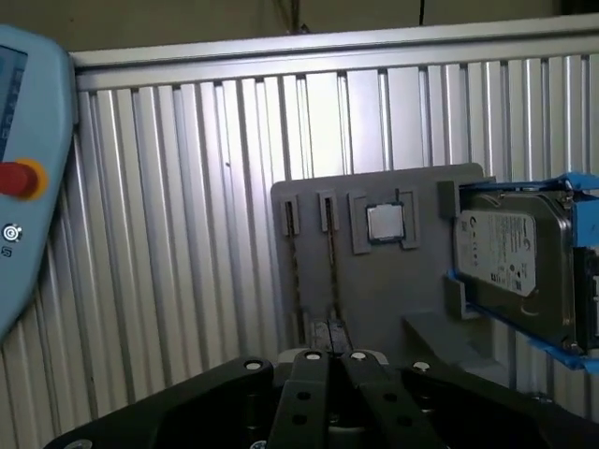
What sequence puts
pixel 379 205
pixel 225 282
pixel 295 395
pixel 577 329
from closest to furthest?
pixel 295 395
pixel 577 329
pixel 379 205
pixel 225 282

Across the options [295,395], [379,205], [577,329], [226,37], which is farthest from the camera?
[226,37]

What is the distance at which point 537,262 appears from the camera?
0.240 meters

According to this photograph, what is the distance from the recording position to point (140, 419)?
0.081 m

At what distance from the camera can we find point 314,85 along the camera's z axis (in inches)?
13.86

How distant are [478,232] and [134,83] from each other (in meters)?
0.340

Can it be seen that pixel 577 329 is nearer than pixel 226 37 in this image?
Yes

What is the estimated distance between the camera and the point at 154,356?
1.225ft

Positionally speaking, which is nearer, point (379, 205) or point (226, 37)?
point (379, 205)

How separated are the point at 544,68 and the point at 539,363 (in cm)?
29.9

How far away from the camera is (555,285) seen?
0.741 feet

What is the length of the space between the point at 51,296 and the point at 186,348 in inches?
5.66

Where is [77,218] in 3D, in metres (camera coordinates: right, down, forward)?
(-0.219, -0.010, 0.359)

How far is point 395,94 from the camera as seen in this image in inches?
13.93

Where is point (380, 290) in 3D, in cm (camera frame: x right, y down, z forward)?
(7.9, 6.0, 36.3)

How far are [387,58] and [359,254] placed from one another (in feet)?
0.622

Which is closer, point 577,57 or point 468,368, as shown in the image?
point 468,368

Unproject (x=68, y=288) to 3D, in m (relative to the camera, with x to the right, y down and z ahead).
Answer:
(-0.231, 0.060, 0.366)

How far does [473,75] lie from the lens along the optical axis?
35.3 cm

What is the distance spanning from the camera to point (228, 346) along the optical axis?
0.374m

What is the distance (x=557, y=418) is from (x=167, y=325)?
1.158 feet

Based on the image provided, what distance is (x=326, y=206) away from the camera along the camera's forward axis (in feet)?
1.099

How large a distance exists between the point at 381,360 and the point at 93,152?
13.55 inches
